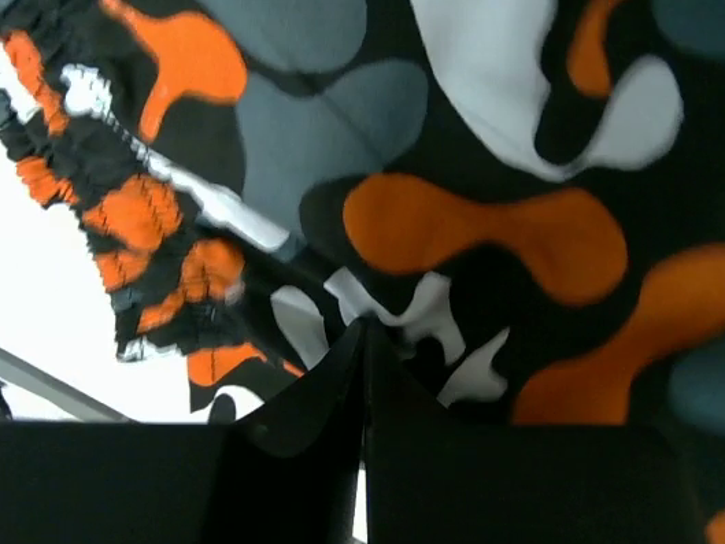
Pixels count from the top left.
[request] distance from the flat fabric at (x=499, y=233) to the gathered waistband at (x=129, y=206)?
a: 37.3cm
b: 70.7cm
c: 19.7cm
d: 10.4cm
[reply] d
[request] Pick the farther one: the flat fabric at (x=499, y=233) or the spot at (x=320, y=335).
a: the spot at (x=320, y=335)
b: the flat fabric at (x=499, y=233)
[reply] a
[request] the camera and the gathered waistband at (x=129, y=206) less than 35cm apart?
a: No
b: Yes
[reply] b
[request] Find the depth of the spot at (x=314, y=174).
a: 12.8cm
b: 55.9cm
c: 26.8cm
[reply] a
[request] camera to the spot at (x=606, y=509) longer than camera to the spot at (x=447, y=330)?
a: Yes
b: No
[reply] b
